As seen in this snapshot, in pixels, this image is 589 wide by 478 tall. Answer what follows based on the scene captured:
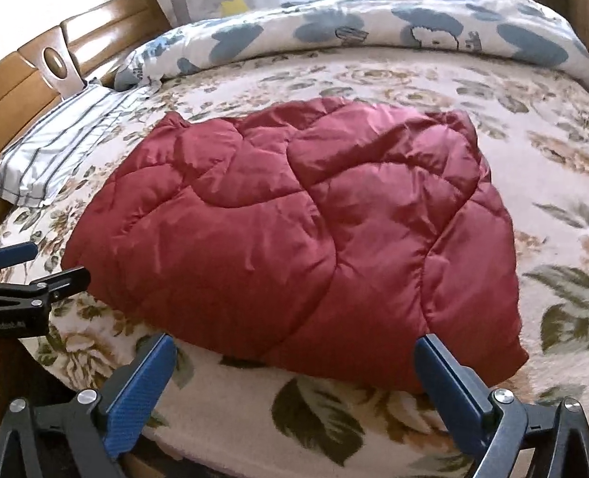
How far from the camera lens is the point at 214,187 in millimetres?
252

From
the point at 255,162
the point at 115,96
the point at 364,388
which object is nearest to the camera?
the point at 364,388

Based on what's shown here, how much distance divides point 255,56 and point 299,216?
0.918 m

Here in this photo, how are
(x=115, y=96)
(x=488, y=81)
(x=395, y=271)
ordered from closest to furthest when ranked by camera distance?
(x=395, y=271), (x=488, y=81), (x=115, y=96)

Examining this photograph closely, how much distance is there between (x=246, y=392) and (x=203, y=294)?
96mm

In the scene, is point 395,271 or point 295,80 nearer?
point 395,271

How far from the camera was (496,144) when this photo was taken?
374mm

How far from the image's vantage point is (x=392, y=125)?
0.255m

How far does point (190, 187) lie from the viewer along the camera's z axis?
0.905 ft

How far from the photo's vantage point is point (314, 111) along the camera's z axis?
312 millimetres

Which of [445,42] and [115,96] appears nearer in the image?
[445,42]

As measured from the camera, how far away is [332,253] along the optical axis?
19.7 cm

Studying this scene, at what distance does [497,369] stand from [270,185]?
219mm

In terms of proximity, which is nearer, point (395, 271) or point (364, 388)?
point (395, 271)

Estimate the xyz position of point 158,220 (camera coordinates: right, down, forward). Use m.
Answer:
(-0.126, -0.018, 0.247)

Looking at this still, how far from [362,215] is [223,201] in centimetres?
11.5

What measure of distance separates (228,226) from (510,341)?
217mm

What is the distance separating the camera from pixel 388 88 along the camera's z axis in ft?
1.777

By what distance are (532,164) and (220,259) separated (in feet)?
1.529

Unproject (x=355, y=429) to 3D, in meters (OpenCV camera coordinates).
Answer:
(0.047, 0.145, 0.182)

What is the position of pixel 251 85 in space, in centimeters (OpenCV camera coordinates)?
(-11.4, -41.4, 69.8)

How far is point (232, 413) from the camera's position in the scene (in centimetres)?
21.1

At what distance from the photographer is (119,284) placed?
235mm
